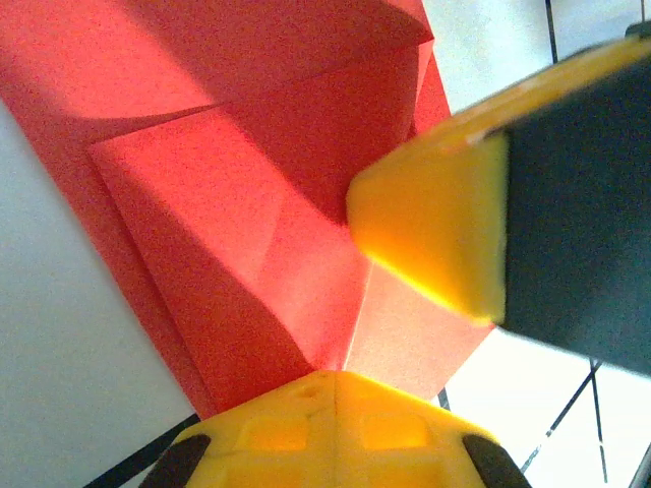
Does the camera see the paper at x=234, y=203 from a shorter distance than the surface at x=581, y=411? Write 1 for yes and 0 for no.
1
From where the camera stands, is the surface at x=421, y=53 or the surface at x=610, y=301 closer?
That would be the surface at x=610, y=301.
is the camera less than 3 cm away from the surface at x=614, y=88
Write 1 for yes and 0 for no.
0
The surface at x=610, y=301 from the paper at x=234, y=203, distance? Measure in cm.
~6.7 cm
Depth of the surface at x=173, y=40 from the viewer? Measure in cm.
7.0 cm, roughly.
From this vantage point, how far off is the surface at x=171, y=277? Measure in cm.
7.2 cm or so.
